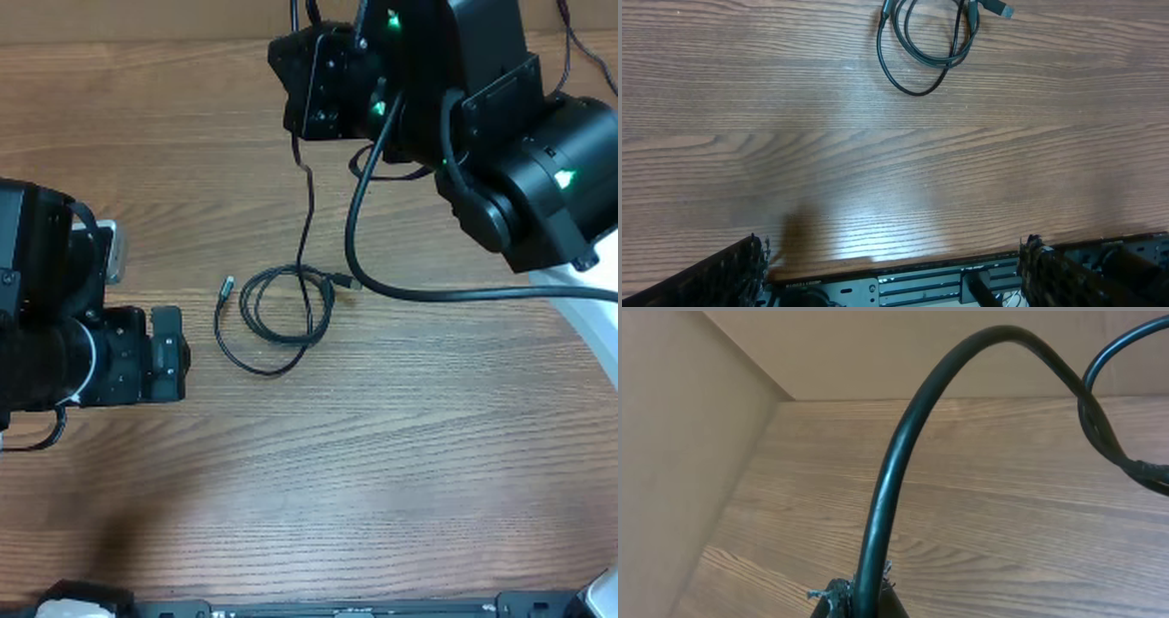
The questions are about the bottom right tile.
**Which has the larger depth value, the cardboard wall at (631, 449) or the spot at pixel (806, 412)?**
spot at pixel (806, 412)

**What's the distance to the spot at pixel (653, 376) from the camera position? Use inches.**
29.2

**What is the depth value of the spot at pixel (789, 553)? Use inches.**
27.7

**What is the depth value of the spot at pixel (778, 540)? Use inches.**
28.9

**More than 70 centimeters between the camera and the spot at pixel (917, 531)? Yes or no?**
no

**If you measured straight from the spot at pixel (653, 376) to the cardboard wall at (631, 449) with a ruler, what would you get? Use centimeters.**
15.0

